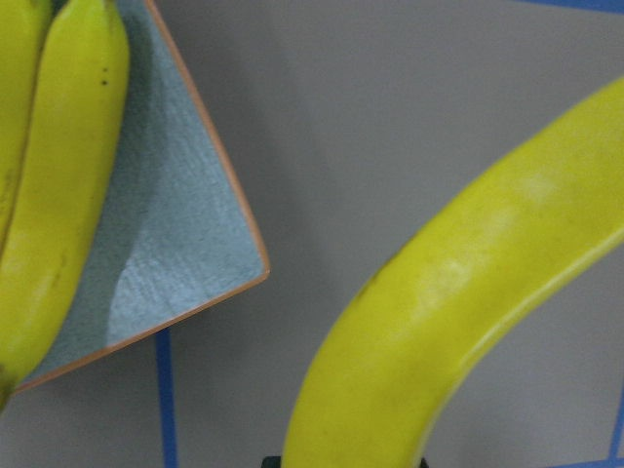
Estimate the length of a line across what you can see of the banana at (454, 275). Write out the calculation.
Actual size ≈ 2.8 cm
Opposite edges: (413, 237), (511, 327)
Size in pixels = √((511 - 413)² + (327 - 237)²) = 133 px
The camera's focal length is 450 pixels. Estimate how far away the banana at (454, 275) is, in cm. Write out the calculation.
Distance from the camera = focal length × actual size / size in pixels = 450 × 2.8 / 133 = 9.5 cm
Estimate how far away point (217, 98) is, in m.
0.289
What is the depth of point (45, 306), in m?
0.213
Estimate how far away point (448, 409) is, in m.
0.397
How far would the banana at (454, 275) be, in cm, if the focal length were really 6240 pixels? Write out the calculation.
Distance from the camera = focal length × actual size / size in pixels = 6240 × 2.8 / 133 = 131.4 cm
